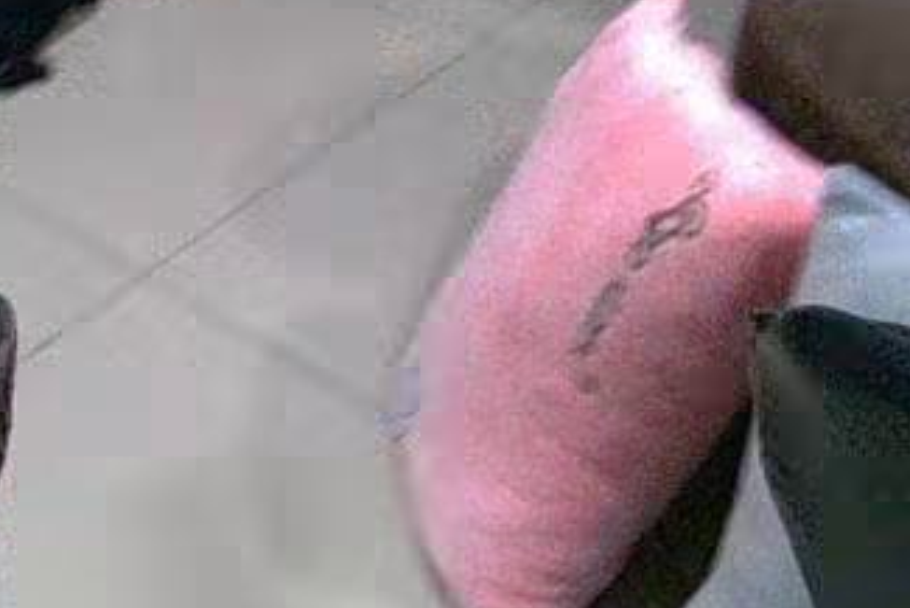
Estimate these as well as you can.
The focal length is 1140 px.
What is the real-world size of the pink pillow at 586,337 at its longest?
Around 34.7 cm, longest side.
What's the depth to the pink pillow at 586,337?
It's 62.2 cm away.
